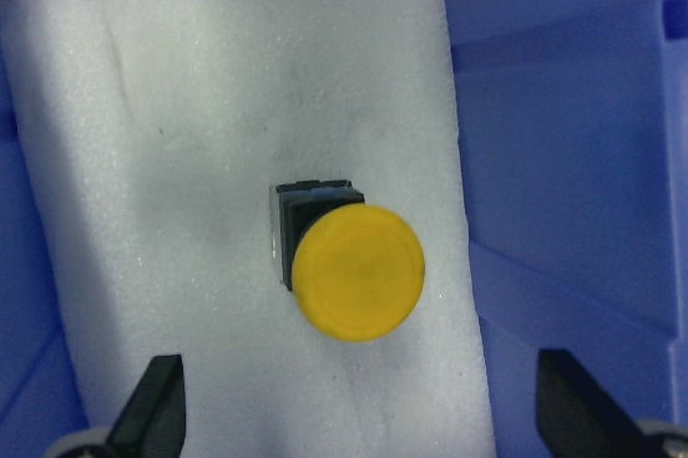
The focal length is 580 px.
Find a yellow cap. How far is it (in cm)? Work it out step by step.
Location: (359, 259)
Opposite edges: (310, 320), (406, 224)
Span in pixels = √((406 − 310)² + (320 − 224)²) = 136 px
Actual span ≈ 3.7 cm
Distance from the camera = focal length × actual span ÷ span in pixels = 580 × 3.7 ÷ 136 = 15.8 cm
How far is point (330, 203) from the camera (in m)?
0.194
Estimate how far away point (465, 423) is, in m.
0.258
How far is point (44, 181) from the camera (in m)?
0.213
